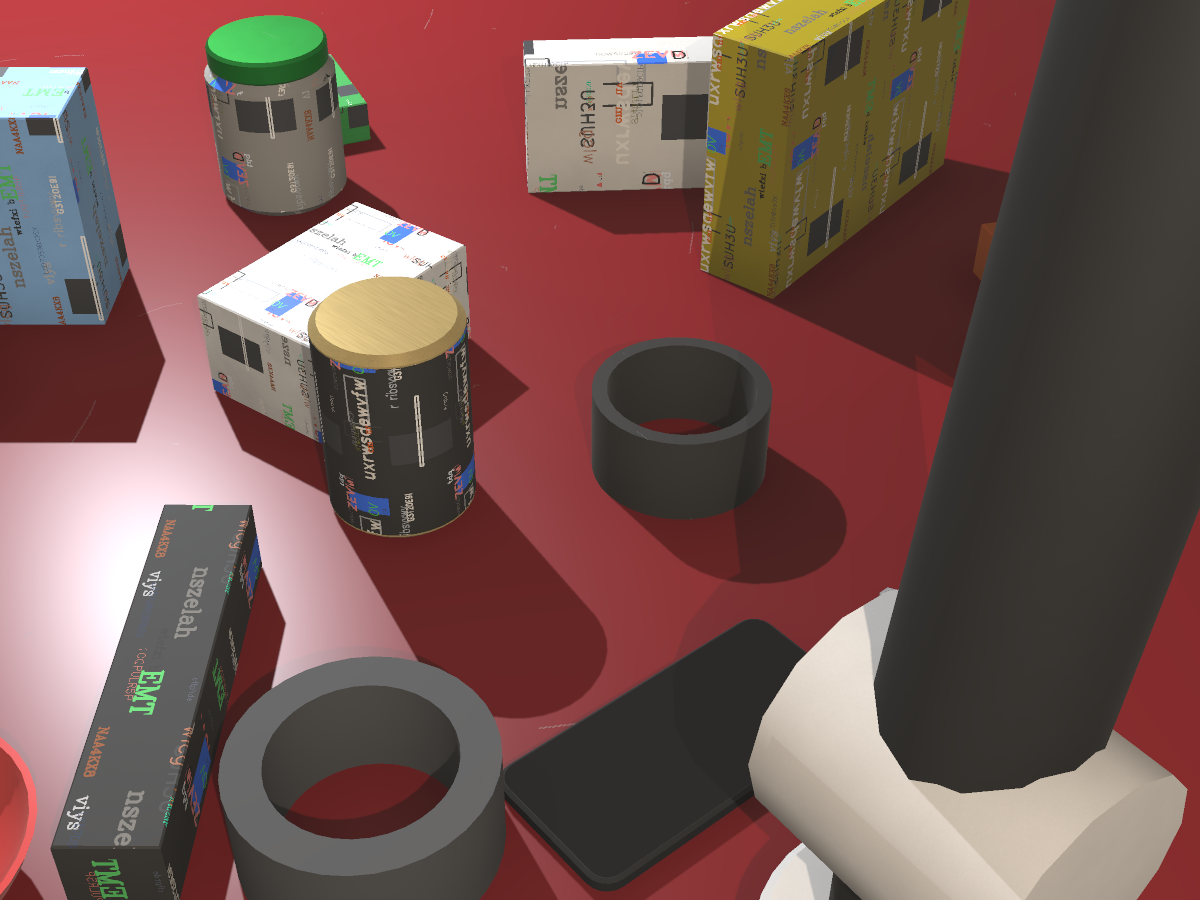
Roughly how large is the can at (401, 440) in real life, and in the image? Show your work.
True size ≈ 12.6 cm
Endpoints: (381, 277), (414, 535)
Size in pixels = √((414 − 381)² + (535 − 277)²) = 260 px
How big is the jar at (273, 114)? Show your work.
True size ≈ 12.5 cm
Endpoints: (263, 16), (285, 215)
Size in pixels = √((285 − 263)² + (215 − 16)²) = 200 px
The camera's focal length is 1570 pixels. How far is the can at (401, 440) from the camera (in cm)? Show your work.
Distance = focal length × true size ÷ size in pixels = 1570 × 12.6 ÷ 260 = 76.1 cm
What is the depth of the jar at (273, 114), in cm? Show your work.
Distance = focal length × true size ÷ size in pixels = 1570 × 12.5 ÷ 200 = 98.1 cm
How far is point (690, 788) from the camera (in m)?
0.644
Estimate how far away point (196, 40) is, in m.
1.228
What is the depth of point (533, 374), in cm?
88.4
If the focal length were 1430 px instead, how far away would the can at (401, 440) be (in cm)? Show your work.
Distance = focal length × true size ÷ size in pixels = 1430 × 12.6 ÷ 260 = 69.3 cm
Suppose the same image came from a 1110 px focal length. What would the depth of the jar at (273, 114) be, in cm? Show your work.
Distance = focal length × true size ÷ size in pixels = 1110 × 12.5 ÷ 200 = 69.4 cm
